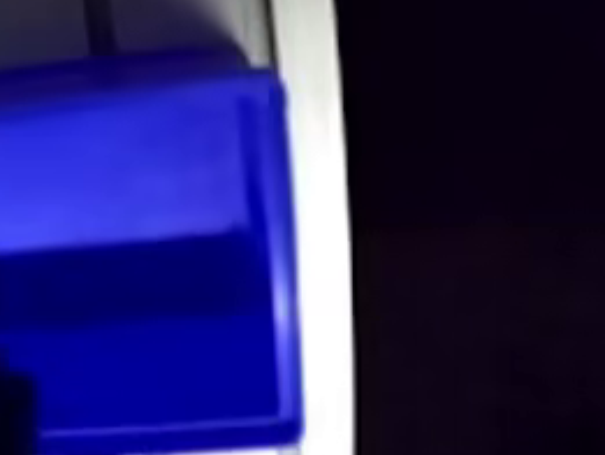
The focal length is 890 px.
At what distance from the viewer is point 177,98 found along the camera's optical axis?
208mm

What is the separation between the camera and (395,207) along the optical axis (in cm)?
127.9

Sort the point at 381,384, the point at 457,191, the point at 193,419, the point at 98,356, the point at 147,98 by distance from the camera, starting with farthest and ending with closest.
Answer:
the point at 381,384 → the point at 457,191 → the point at 98,356 → the point at 193,419 → the point at 147,98

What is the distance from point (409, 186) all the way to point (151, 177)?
100.5 cm

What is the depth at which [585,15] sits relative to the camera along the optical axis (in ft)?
4.009

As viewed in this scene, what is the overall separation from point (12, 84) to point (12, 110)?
0.145 ft

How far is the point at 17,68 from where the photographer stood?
10.61 inches

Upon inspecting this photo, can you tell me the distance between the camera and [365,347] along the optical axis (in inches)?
53.13

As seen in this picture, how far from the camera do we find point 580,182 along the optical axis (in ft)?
4.307

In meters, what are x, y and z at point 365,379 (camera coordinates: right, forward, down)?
(0.100, 1.370, 0.233)

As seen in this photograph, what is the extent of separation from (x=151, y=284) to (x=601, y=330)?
1249 millimetres

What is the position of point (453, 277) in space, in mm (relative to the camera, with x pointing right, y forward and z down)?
(229, 1332, 72)

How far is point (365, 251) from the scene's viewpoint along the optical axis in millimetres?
1295

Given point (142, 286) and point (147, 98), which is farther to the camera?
point (142, 286)

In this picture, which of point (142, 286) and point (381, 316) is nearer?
point (142, 286)

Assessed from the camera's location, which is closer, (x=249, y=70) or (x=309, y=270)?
(x=249, y=70)

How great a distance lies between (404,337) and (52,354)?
3.619 ft

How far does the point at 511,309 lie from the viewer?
136.5 cm

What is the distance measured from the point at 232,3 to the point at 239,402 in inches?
4.83

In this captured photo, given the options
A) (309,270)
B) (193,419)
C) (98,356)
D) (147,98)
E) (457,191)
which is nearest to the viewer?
(147,98)

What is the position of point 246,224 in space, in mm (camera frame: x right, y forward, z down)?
(-19, 295, -1)

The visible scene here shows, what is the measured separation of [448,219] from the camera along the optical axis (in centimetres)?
129.9

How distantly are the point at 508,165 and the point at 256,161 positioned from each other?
105.2cm
